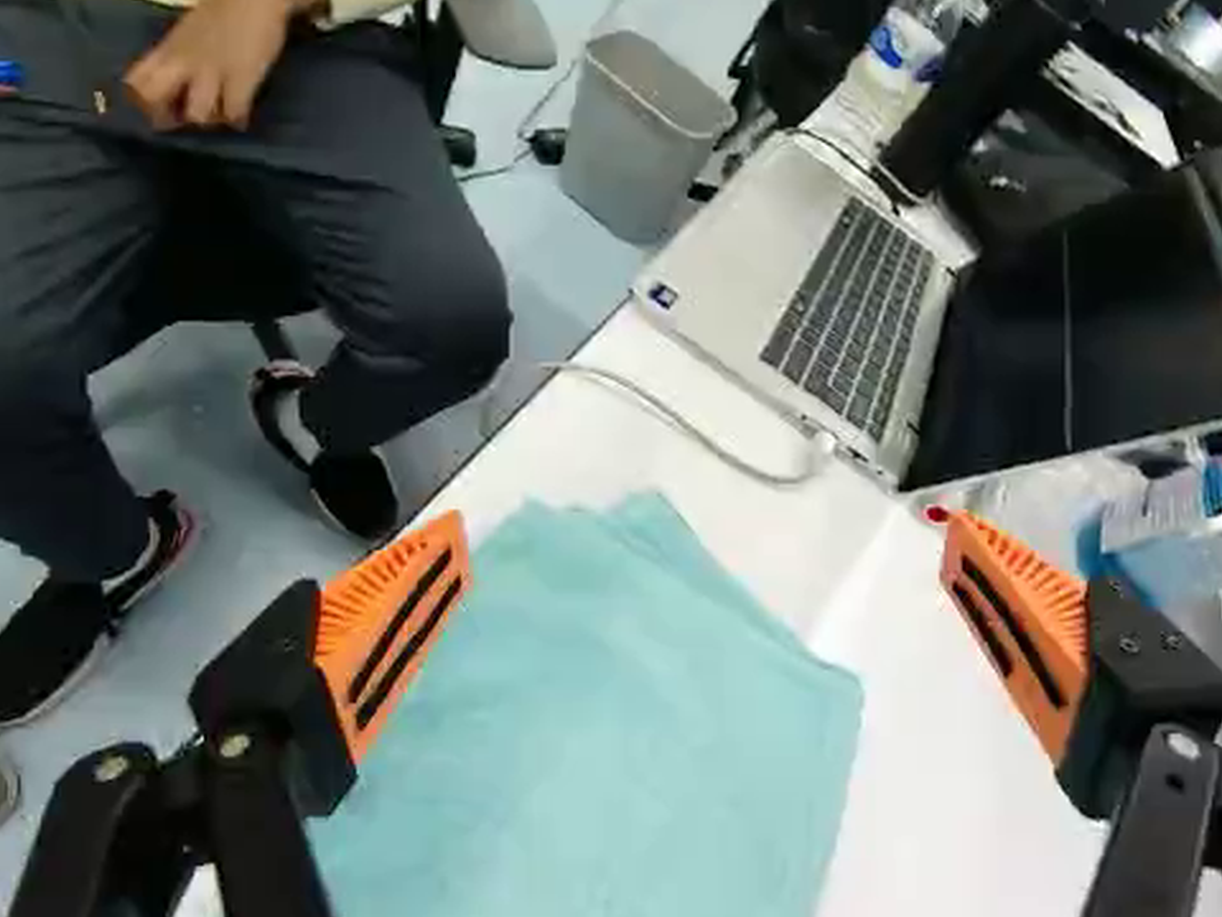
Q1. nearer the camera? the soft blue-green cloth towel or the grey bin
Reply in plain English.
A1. It's the soft blue-green cloth towel.

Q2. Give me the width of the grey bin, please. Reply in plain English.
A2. About 318mm.

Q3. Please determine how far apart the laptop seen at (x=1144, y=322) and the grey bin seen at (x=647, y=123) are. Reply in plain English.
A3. About 1148mm apart.

